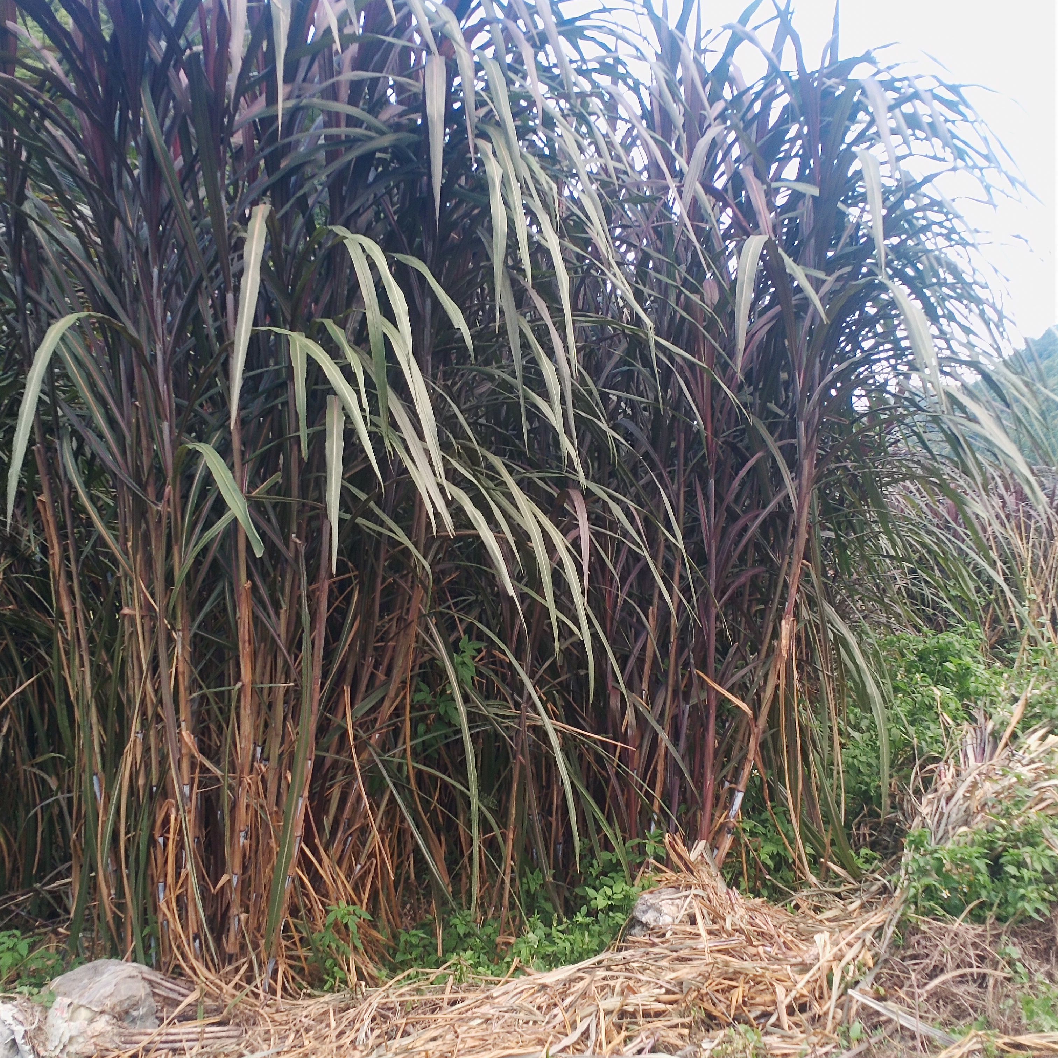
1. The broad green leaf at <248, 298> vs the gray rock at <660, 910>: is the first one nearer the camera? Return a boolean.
True
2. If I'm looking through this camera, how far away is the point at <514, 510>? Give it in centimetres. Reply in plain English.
The distance from the camera to the point at <514, 510> is 445.2cm.
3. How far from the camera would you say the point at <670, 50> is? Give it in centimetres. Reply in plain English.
From where the picture was taken, the point at <670, 50> is about 509.1cm away.
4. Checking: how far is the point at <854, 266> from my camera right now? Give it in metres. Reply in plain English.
The depth of the point at <854, 266> is 5.027m.
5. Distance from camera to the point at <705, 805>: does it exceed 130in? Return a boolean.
True
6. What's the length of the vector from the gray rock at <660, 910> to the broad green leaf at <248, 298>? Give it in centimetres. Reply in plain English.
In the real scene, the gray rock at <660, 910> and the broad green leaf at <248, 298> are separated by 263.1cm, point to point.
